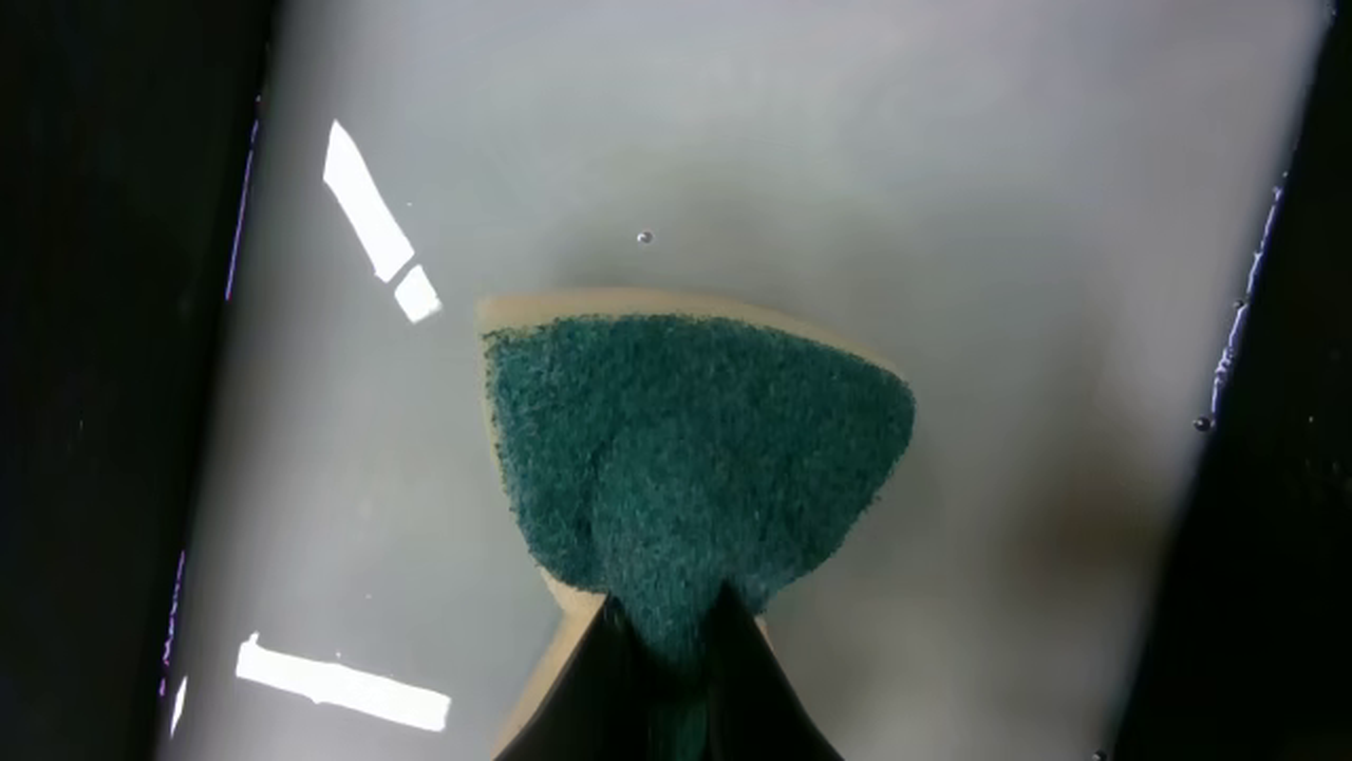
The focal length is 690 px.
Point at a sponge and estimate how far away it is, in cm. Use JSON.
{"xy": [702, 425], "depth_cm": 9.3}
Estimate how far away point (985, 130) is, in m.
0.116
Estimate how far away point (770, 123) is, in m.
0.115
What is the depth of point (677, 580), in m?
0.090
